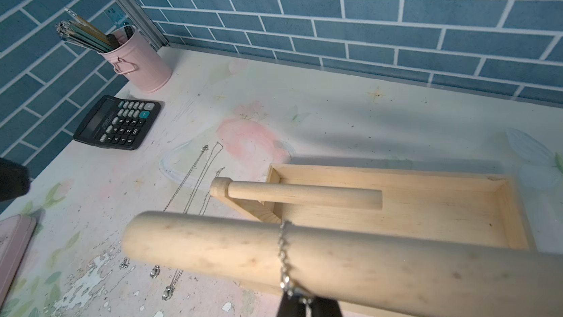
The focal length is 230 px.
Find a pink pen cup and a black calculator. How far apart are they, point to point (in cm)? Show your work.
Pink pen cup: pixel (136, 63), depth ≈ 51.0 cm
Black calculator: pixel (116, 124), depth ≈ 50.1 cm
Difference in the image plane ≈ 13.5 cm
Depth difference = 51.0 - 50.1 = 0.9 cm
Distance = sqrt(difference in the image plane^2 + depth difference^2) = sqrt(13.5^2 + 0.9^2) = 13.5 cm
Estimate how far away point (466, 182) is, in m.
0.284
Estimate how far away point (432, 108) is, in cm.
37.0
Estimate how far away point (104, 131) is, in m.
0.496
